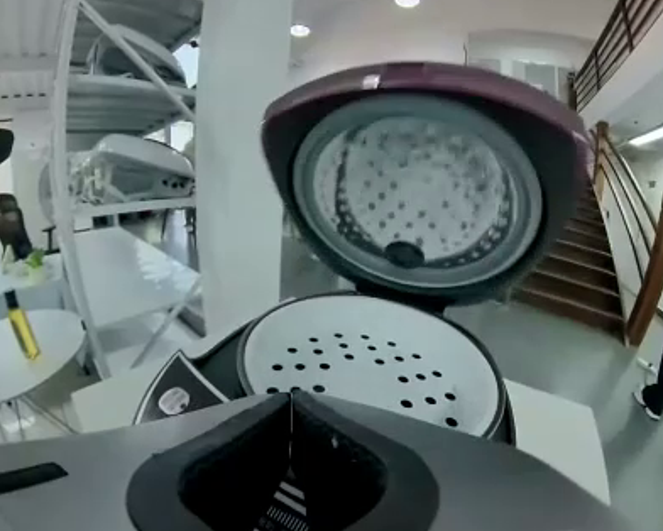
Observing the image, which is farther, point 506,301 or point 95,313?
point 506,301

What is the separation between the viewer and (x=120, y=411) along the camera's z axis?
0.292m

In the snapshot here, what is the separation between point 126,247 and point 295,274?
1529mm

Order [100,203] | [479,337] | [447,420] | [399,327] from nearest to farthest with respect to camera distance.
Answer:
[447,420] → [399,327] → [100,203] → [479,337]

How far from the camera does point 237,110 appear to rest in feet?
2.307

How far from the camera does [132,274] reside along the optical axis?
106.8 cm

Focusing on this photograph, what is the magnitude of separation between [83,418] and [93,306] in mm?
750

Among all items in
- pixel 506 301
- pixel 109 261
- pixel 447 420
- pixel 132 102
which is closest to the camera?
pixel 447 420

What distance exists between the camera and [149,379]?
0.374 metres

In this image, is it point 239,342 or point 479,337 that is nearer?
point 239,342

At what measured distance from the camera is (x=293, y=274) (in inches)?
98.75

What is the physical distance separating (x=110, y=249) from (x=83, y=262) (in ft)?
0.927

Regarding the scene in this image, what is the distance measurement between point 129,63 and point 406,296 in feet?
3.421

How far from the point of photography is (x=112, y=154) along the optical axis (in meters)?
0.615

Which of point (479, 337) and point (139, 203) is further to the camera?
point (479, 337)

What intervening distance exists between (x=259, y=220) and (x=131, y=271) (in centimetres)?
85.2

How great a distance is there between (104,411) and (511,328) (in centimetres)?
226.9

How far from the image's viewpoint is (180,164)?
2.835ft

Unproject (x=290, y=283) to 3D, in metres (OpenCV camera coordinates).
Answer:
(-0.378, 0.164, 2.321)

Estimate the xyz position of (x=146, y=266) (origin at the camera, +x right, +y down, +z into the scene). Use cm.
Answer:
(-102.2, 0.2, 119.3)

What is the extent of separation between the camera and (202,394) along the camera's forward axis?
0.413 ft

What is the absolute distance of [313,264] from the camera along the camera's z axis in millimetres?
2769

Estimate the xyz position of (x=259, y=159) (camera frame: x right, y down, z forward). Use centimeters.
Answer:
(-23.9, -36.5, 81.4)
